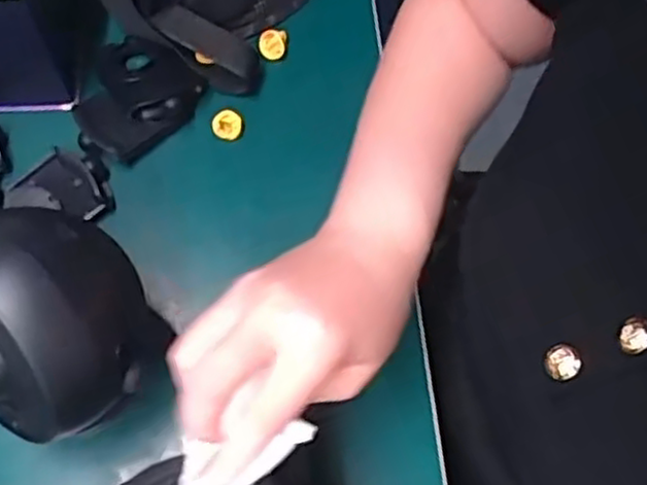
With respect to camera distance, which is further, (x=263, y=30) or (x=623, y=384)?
(x=263, y=30)

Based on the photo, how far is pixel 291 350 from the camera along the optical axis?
0.965ft

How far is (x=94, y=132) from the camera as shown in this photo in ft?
1.55

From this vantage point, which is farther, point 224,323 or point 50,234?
point 50,234

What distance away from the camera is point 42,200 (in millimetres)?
465

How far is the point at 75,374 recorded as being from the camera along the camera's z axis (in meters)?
0.33

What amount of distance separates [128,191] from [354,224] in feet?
0.62

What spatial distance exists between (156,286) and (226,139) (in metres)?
0.11

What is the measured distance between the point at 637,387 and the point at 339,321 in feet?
0.36

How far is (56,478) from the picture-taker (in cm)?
40.3

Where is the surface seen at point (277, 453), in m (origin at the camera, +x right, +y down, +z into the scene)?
(-0.019, 0.085, 0.302)

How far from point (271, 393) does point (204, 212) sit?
0.20 m

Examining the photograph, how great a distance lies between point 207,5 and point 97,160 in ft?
0.43

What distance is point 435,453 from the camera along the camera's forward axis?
43.2cm

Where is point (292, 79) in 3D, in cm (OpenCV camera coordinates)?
(-2.3, -11.5, 50.8)

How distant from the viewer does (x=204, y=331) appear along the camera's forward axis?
305 millimetres

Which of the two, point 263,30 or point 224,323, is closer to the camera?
point 224,323

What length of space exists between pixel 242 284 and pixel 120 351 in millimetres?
75

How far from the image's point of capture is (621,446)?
0.844 feet

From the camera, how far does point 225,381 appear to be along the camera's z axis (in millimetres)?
292

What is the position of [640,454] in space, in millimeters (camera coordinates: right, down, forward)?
(103, 69, 252)

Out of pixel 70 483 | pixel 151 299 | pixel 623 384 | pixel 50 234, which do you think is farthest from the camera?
pixel 151 299

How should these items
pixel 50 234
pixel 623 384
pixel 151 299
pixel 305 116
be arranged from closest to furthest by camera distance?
pixel 623 384 → pixel 50 234 → pixel 151 299 → pixel 305 116
